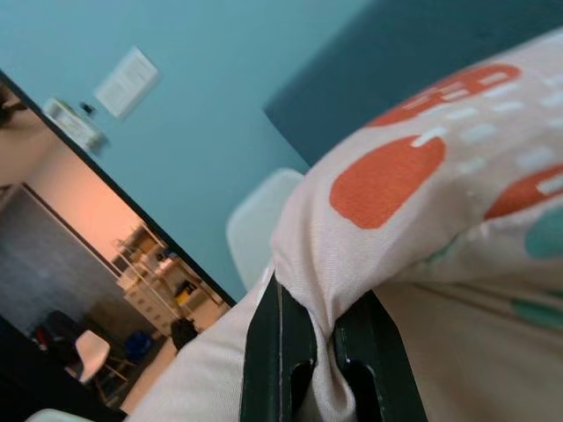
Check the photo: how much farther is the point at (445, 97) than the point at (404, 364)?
About 2.8 inches.
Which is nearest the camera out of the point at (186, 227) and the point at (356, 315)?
The point at (356, 315).
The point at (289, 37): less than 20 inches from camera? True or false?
False.
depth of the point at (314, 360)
About 2.7 inches.
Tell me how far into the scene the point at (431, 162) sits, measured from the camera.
About 3.2 inches.
